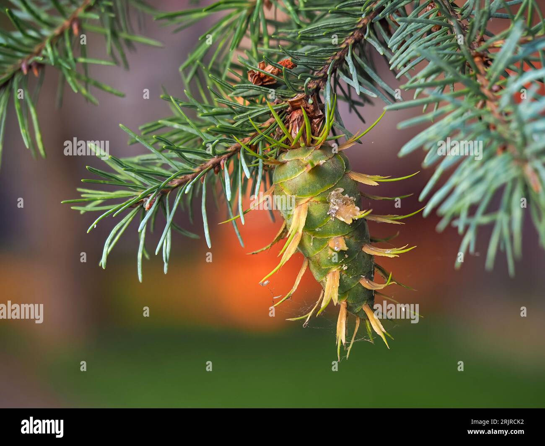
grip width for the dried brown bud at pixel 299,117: 1.1 centimetres
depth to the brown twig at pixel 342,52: 22.0 centimetres
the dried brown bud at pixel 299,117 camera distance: 20.9 centimetres
